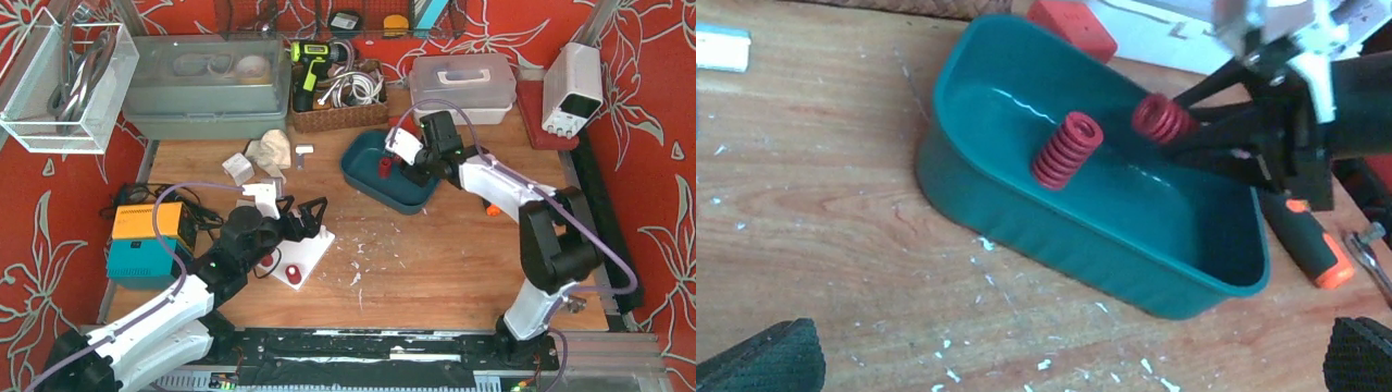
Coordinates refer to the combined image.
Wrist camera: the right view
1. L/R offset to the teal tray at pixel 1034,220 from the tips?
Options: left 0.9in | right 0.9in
left 0.9in
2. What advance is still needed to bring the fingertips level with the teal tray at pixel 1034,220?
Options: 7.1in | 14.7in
7.1in
